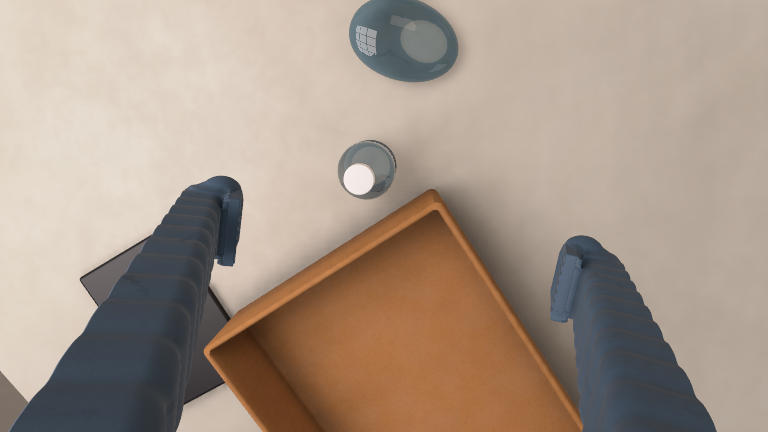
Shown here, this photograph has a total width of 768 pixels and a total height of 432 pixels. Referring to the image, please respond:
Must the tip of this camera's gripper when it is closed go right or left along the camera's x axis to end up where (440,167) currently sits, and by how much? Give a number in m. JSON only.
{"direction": "right", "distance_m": 0.067}

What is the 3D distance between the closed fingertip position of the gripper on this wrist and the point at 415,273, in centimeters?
37.9

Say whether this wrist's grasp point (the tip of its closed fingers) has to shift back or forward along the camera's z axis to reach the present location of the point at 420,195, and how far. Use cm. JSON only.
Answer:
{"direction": "forward", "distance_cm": 34.7}

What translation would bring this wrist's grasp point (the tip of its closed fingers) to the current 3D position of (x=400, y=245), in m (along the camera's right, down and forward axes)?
(0.014, 0.024, 0.366)

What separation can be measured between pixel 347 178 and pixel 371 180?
25 mm

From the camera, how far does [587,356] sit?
174mm

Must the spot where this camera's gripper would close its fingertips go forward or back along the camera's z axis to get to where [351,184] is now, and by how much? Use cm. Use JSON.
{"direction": "forward", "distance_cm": 20.0}

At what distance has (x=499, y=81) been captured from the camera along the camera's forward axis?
2.065 ft

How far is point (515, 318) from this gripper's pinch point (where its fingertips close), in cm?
31.6

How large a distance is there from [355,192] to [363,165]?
2.9 cm

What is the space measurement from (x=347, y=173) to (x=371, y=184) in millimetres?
27

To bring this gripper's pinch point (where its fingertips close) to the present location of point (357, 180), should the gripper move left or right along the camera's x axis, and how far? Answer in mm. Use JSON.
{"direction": "left", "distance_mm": 36}

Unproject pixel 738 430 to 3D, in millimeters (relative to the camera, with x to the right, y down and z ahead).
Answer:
(510, 309, 703)

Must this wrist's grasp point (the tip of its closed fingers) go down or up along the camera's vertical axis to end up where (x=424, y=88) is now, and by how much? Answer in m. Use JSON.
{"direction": "up", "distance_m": 0.182}

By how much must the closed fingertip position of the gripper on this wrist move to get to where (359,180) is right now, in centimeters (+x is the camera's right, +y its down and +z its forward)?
(-3.4, -5.3, 19.9)

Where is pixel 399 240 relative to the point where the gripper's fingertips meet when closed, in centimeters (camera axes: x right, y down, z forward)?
(1.3, 1.7, 36.5)

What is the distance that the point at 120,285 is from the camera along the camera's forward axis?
5.18 inches

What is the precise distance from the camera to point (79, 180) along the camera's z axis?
0.682 metres

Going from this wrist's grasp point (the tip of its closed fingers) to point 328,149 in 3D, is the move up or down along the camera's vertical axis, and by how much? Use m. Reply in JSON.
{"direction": "up", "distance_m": 0.106}

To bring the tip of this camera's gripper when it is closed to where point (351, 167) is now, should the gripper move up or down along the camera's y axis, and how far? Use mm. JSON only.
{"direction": "up", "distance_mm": 66}
